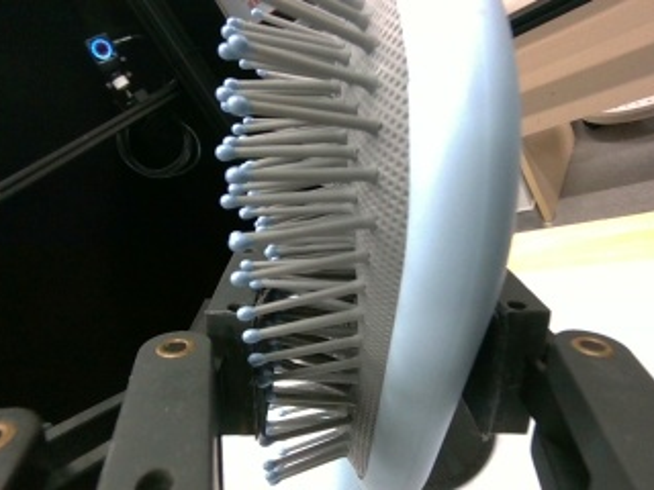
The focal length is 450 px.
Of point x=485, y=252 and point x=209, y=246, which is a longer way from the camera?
Point x=209, y=246 lies farther out.

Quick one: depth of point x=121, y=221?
Estimated at 1386 mm.

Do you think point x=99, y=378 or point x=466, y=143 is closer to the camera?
Point x=466, y=143 is nearer.

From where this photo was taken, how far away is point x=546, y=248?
Looks like 441 mm.

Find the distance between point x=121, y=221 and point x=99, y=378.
I'd say 480 mm.

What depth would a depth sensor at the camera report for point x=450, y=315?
It's about 69 mm away.

